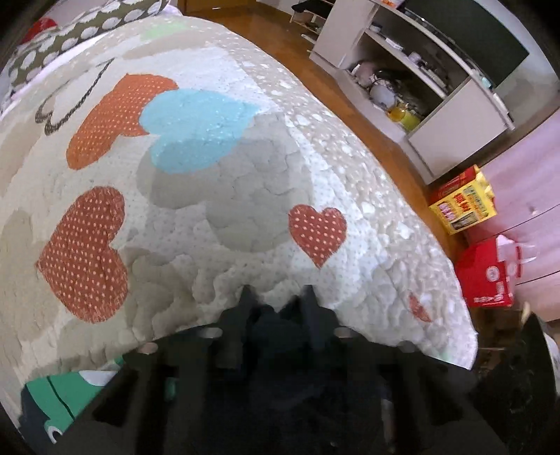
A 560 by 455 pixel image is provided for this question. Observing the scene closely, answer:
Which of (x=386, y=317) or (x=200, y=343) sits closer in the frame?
(x=200, y=343)

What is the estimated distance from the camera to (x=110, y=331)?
89 millimetres

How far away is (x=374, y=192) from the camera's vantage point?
0.175 meters

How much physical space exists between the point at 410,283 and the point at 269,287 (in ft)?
0.394

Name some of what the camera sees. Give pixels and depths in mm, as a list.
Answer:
- dark cloth [277,326]: 98 mm

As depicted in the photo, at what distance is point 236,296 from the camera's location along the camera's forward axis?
0.116 metres

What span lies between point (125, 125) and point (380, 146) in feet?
3.696

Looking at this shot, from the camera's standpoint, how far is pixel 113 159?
0.115m

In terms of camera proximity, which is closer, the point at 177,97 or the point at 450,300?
the point at 177,97

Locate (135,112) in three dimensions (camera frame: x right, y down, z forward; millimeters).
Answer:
(-116, -100, 126)

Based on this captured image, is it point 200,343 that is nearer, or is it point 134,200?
point 200,343

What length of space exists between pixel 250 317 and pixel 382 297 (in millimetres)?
102

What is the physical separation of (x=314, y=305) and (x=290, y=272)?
0.099ft

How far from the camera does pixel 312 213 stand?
0.476 ft

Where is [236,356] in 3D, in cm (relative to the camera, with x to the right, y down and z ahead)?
(-1.5, 4.3, 6.7)

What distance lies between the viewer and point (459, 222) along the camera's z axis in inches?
33.68

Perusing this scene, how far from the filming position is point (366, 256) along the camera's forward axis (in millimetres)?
149

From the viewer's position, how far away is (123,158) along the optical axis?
117 mm
